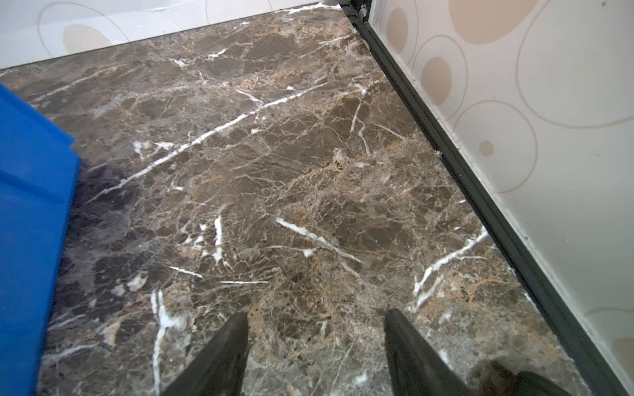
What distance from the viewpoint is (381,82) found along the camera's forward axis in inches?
10.91

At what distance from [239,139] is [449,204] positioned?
0.223 m

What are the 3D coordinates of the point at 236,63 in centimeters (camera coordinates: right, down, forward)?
(-10.4, -16.2, 29.0)

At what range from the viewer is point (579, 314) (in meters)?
0.219

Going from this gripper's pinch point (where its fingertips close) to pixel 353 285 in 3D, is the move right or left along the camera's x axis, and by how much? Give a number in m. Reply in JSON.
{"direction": "right", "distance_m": 0.031}

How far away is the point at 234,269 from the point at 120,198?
135mm

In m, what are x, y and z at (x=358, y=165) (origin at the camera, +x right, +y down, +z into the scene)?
(0.043, -0.029, 0.229)

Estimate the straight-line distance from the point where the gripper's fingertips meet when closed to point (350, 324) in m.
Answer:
0.094

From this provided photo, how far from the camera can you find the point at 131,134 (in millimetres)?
245

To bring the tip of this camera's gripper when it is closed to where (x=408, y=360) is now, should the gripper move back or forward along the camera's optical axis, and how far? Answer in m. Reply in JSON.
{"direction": "back", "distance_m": 0.024}

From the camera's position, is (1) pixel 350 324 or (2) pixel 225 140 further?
(2) pixel 225 140

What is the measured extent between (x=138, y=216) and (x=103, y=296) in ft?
0.213

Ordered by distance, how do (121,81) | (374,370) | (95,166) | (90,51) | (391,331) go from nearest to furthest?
(391,331)
(374,370)
(95,166)
(121,81)
(90,51)

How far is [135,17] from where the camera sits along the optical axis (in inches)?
12.63

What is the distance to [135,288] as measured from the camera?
18.3 cm

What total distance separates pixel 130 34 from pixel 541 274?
60.8 centimetres

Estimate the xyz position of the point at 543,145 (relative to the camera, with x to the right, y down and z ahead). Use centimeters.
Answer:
(21.6, -4.5, 21.1)

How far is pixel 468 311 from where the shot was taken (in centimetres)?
17.6

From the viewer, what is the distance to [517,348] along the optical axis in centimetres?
16.6

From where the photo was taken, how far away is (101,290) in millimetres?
182

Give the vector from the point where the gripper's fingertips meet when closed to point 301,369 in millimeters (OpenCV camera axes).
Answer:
(-10, 68, 68)

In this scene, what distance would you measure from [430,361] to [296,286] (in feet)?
0.430

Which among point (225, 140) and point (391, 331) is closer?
point (391, 331)

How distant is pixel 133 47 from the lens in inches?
11.92

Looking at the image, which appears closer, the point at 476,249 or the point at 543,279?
the point at 476,249

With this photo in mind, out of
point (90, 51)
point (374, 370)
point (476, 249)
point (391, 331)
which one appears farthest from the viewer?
point (90, 51)

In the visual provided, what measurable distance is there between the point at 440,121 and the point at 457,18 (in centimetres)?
11.2
